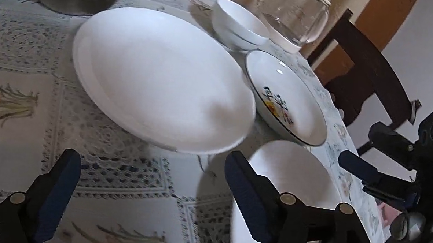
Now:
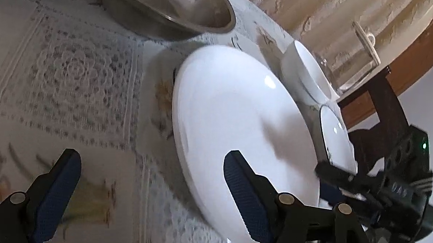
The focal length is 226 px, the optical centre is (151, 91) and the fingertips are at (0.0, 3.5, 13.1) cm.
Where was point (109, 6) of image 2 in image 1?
[43, 0]
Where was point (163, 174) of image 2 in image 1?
[75, 88]
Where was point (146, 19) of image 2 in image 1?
[65, 0]
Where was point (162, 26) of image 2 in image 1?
[78, 1]
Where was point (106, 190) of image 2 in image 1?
[32, 97]
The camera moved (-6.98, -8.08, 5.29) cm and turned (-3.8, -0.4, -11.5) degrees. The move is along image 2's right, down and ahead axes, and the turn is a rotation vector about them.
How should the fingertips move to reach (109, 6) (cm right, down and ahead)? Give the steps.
Match in image 1: (43, 0)
Lens distortion: too large to triangulate
Depth ≈ 17.5 cm
Right of the camera ≈ -3.5 cm
Down from the camera ≈ -7.0 cm
From the fingertips = (right, down, depth) − fingertips = (-3.5, -7.0, 17.5) − (0.0, 3.5, 13.1) = (-3.5, -10.5, 4.4) cm
Is that point where the fingertips would close? no
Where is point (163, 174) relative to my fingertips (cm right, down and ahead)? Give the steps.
Match in image 1: (75, 88)
Lens distortion: small
Without the rotation = (75, 88) rotated by (3.8, 0.4, 11.5) degrees = (80, 58)
Disparity in y = 58 − 174 = -116 px
Pixels from centre = 58 − 91 = -33 px
Depth = (focal length × move down − pixels from centre × move ahead) ÷ disparity = (226 × (-8.08) − (-33) × 5.29) ÷ (-116) = (-1826.08 − (-174.57)) ÷ (-116) = -1651.51 ÷ (-116) = 14.2 cm
Right of the camera ≈ 0.8 cm
Down from the camera ≈ 5.5 cm
From the fingertips = (right, down, depth) − fingertips = (0.8, 5.5, 14.2) − (0.0, 3.5, 13.1) = (0.8, 2.0, 1.1) cm
Is that point where the fingertips would close? no
